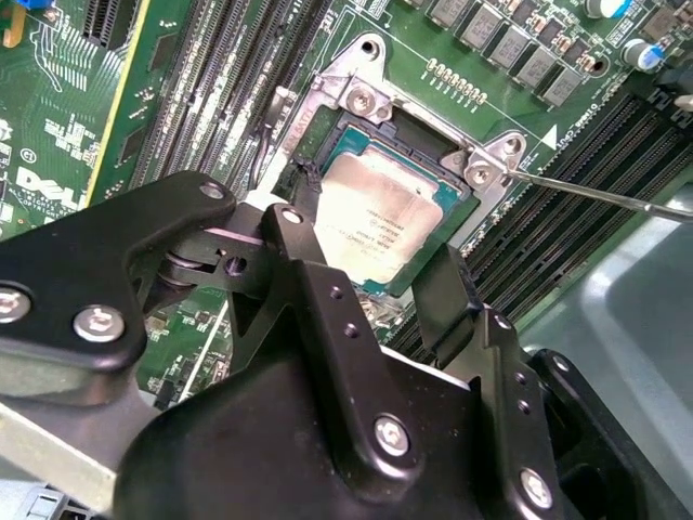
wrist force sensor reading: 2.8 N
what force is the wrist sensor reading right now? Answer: 2.8 N
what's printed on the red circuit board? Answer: the board is green, not red
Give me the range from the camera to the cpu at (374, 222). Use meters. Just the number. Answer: 0.149
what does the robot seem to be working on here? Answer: it looks like it's installing or removing a computer processor.
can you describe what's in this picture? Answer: a black robot gripper is reaching over a green circuit board with a silver-topped processor in a metal-framed socket, next to rows of black slots.
